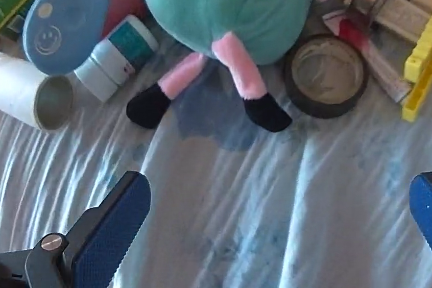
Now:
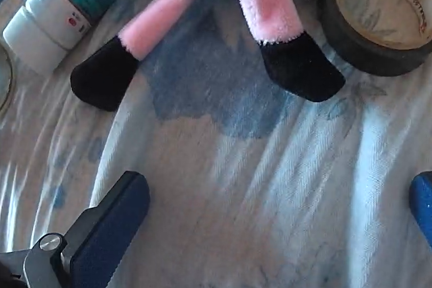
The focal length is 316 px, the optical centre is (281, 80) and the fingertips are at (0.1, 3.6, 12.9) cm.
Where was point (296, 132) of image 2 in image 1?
[263, 149]
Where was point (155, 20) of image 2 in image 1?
[182, 76]
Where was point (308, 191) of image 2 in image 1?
[267, 185]
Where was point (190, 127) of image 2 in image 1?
[201, 142]
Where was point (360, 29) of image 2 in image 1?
[306, 89]
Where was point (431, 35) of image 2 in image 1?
[350, 95]
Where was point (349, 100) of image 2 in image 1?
[297, 132]
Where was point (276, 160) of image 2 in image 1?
[250, 165]
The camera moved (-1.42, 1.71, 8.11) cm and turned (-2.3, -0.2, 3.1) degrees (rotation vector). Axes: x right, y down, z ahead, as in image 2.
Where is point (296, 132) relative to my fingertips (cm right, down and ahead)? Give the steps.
Match in image 1: (263, 149)
Lens distortion: small
With the camera's turn undone = (263, 149) rotated by (2.3, 0.2, -3.1) degrees = (268, 137)
Disparity in x = 268 - 296 = -28 px
Pixels from centre = 268 - 281 = -13 px
Depth = (focal length × move right - pixels from centre × move ahead) / disparity = (316 × (-1.42) - (-13) × 8.11) / (-28) = (-448.72 - (-105.43)) / (-28) = -343.29 / (-28) = 12.3 cm
Right of the camera = (x - centre x) × depth / focal length = (296 - 281) × 12.3 / 316 = 0.6 cm
Down from the camera = (y - centre y) × depth / focal length = (132 - 80) × 12.3 / 316 = 2.0 cm
From the fingertips = (right, down, depth) - fingertips = (0.6, 2.0, 12.3) - (0.1, 3.6, 12.9) = (0.5, -1.6, -0.6) cm
Would closing now pinch that exact spot? maybe
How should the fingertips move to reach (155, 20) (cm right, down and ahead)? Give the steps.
Match in image 1: (182, 76)
Lens distortion: too large to triangulate
Estimated depth ≈ 11.2 cm
Right of the camera ≈ -4.8 cm
Down from the camera ≈ -2.3 cm
From the fingertips = (right, down, depth) - fingertips = (-4.8, -2.3, 11.2) - (0.1, 3.6, 12.9) = (-4.9, -5.9, -1.7) cm
Would closing now pinch that exact spot? no
